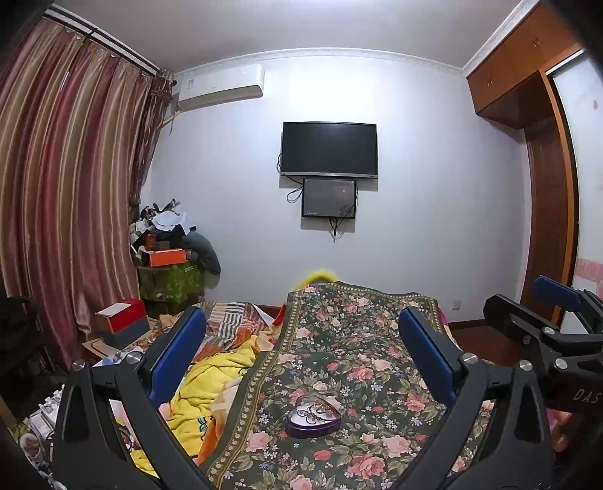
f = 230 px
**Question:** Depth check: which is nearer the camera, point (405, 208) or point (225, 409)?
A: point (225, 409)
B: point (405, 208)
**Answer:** A

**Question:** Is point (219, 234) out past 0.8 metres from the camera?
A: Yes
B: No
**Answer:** A

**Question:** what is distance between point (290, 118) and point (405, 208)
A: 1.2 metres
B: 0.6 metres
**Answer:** A

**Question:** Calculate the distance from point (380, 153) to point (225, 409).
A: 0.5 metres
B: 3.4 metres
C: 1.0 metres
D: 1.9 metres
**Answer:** D

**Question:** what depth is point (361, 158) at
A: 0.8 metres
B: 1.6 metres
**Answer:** B

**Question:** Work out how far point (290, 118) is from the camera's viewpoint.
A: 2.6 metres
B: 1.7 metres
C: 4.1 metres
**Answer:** B

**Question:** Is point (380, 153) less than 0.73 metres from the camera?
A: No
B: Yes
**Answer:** A

